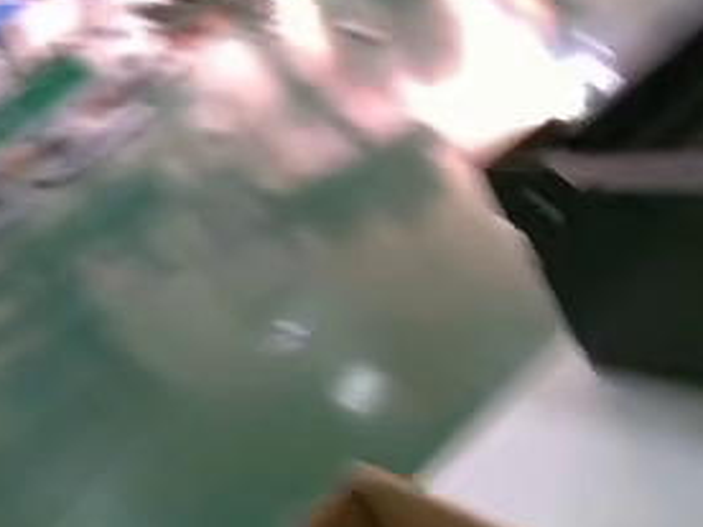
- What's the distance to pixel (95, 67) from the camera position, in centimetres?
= 677.3
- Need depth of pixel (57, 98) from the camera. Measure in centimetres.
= 658.7
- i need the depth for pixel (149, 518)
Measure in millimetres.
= 2373
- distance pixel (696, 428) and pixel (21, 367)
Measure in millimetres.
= 3531
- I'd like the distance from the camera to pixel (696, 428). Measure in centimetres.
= 56.9
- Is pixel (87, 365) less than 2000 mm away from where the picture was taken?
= no
